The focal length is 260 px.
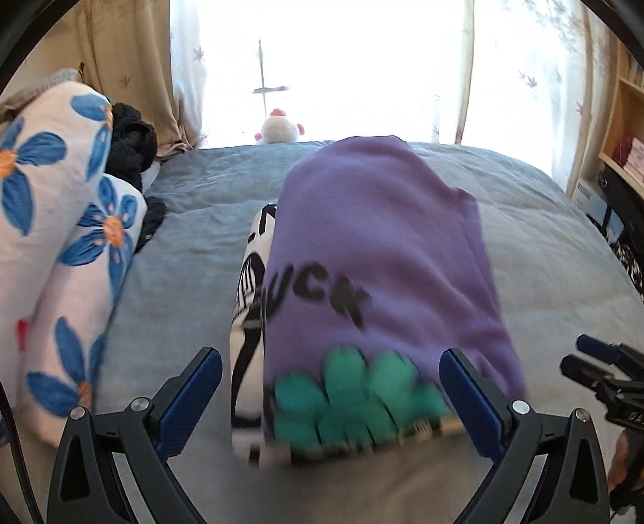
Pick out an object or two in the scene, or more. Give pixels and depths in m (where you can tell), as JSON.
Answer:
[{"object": "folded purple sweatshirt", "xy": [379, 260], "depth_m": 0.173}, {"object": "flowered pillow", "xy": [45, 226]}, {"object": "white plush toy", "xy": [280, 130], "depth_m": 0.898}]

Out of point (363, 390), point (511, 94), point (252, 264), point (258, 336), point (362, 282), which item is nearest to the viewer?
point (363, 390)

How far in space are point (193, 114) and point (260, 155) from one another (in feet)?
1.139

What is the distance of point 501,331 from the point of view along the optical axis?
0.185 m

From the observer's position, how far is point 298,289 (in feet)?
0.538

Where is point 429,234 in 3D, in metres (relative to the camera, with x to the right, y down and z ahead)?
(0.096, -0.026, 0.220)

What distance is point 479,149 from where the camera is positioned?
0.852 meters

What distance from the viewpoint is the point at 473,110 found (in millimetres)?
778

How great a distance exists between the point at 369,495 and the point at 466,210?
1.211 ft

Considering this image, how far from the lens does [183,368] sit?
340mm

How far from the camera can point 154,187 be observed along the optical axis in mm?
704

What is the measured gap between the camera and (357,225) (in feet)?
0.611

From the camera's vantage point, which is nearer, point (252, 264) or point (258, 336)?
point (258, 336)

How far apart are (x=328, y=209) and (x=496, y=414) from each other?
6.66 inches

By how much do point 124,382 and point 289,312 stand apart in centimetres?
39.0

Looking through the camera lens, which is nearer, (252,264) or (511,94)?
(252,264)

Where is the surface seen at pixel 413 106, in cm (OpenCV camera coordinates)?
(34.6, -60.5, 83.3)

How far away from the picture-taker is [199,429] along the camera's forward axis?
0.278 m
